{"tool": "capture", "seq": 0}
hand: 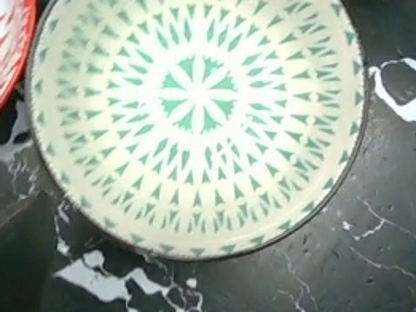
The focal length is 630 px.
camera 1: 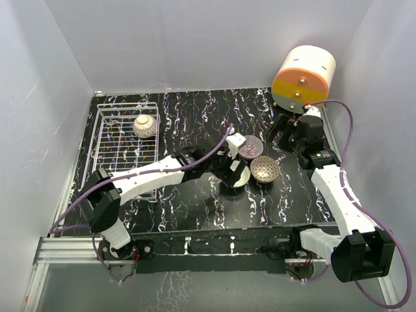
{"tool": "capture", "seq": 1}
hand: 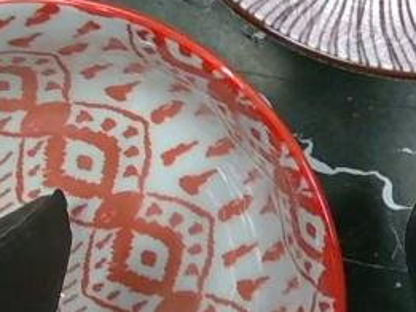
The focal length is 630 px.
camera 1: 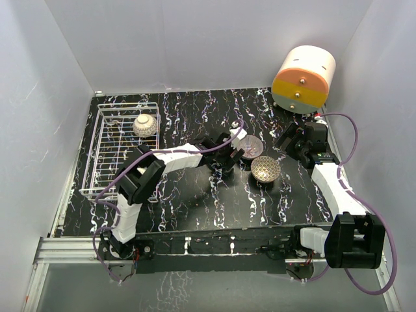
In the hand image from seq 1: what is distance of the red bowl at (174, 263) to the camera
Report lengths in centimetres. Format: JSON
{"answer_cm": 16.5}
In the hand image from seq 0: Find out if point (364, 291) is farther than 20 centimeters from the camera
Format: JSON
{"answer": true}
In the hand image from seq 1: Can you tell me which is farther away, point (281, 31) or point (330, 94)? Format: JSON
{"answer": "point (330, 94)"}
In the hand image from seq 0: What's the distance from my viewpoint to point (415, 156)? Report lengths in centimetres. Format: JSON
{"answer_cm": 27.9}
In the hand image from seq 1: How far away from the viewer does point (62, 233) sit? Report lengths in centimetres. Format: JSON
{"answer_cm": 15.2}
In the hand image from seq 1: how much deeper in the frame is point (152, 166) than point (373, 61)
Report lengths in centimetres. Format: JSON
{"answer_cm": 5.1}
